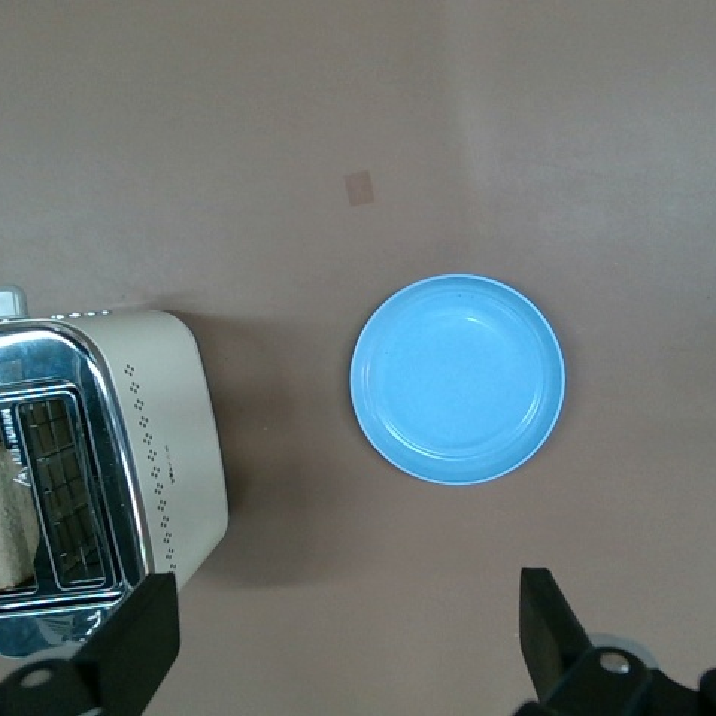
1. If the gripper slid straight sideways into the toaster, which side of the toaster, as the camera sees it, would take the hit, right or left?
right
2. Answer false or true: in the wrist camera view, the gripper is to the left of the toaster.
false
